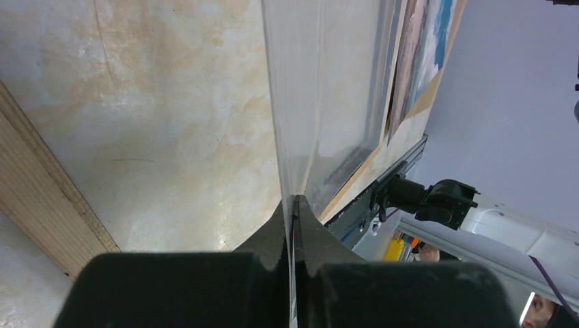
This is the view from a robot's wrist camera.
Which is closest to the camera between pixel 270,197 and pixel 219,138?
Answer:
pixel 219,138
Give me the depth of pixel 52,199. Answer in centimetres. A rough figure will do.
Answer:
11
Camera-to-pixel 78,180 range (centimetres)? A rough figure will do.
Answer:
12
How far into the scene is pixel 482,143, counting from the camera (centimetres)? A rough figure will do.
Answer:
76
